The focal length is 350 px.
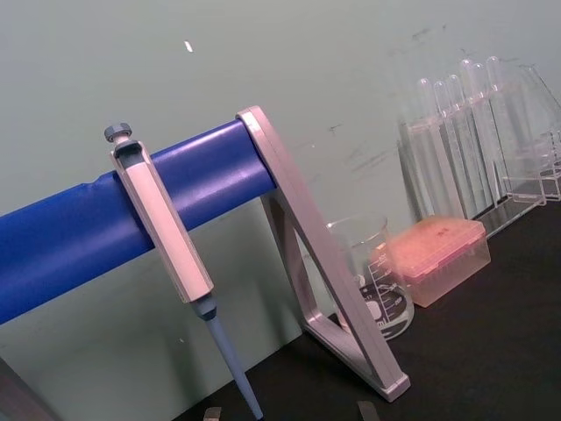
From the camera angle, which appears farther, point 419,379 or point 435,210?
point 435,210

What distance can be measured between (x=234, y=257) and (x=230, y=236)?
2.5 cm

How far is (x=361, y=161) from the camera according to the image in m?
0.422

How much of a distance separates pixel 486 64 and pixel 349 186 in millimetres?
248

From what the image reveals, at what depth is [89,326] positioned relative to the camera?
0.345 meters

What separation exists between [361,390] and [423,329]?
0.298 feet

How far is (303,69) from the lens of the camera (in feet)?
1.230

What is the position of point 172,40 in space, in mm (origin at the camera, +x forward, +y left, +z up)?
(328, 105, 157)

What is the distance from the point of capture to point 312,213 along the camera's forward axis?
24.6cm

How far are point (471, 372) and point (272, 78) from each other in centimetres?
33.4

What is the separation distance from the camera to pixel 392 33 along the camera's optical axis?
0.401m

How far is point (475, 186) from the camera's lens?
19.34 inches

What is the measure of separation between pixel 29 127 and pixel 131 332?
0.221 metres

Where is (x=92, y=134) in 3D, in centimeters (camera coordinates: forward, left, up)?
(32.0, 17.7, 6.6)

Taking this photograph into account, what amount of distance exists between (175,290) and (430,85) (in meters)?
0.392

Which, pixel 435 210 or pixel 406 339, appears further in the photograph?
pixel 435 210

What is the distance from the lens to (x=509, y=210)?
0.488 m

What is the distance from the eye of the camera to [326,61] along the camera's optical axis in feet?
1.251

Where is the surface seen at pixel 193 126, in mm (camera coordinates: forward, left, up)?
(350, 90, 80)

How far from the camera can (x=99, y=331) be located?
0.349m
